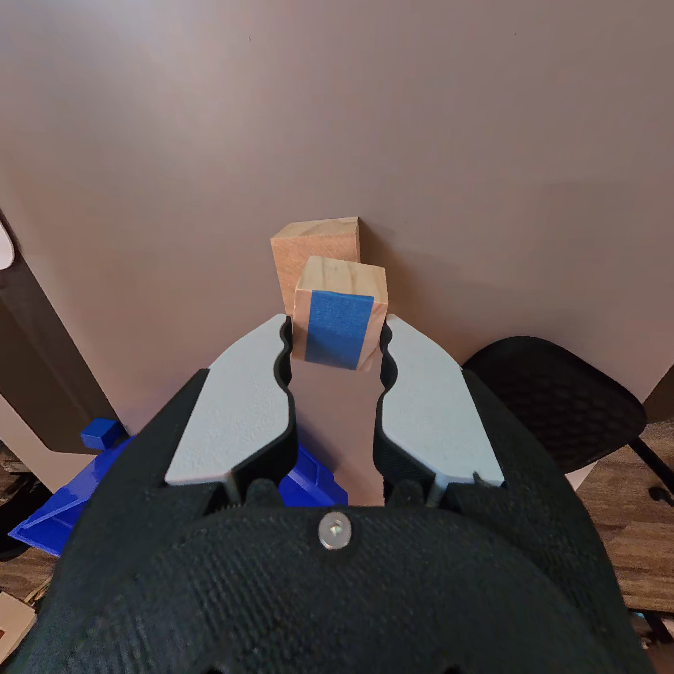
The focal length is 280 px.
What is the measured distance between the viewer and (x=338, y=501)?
1.039 feet

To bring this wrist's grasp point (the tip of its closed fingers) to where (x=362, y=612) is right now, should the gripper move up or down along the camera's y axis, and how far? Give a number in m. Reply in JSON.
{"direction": "down", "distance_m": 0.049}

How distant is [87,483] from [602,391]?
510mm

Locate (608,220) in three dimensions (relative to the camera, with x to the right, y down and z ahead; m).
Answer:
(0.183, -0.079, 0.191)

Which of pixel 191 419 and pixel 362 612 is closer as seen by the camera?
pixel 362 612

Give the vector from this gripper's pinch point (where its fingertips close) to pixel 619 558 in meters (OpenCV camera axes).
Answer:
(1.832, 1.442, 1.687)

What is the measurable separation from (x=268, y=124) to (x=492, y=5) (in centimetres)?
13.2

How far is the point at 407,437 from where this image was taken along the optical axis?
7.1 cm

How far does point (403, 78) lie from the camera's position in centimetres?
16.2

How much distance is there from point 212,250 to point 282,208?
67 millimetres

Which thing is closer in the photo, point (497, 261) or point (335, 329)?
point (335, 329)

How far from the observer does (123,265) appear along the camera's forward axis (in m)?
0.238

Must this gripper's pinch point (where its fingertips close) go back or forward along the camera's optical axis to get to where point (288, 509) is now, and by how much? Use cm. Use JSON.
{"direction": "back", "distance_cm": 9.2}

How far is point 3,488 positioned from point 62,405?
278.4cm

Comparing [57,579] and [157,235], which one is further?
[157,235]

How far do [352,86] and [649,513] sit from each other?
244.5cm

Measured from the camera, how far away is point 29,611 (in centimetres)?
351.8

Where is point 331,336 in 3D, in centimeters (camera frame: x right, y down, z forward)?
(-0.2, 0.0, 12.6)

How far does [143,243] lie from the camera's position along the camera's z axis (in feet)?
0.745

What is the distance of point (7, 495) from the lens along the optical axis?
72.66 inches

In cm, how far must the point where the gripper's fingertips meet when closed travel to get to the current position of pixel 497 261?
14.6

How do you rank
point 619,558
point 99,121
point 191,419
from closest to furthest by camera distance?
point 191,419, point 99,121, point 619,558

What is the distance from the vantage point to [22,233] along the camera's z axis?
0.230 metres

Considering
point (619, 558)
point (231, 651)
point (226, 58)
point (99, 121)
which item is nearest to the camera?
point (231, 651)

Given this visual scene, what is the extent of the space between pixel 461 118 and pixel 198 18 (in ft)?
0.521

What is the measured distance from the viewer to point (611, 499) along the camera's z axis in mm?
1502

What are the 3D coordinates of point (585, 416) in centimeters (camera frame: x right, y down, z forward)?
(22.3, 7.1, 25.4)
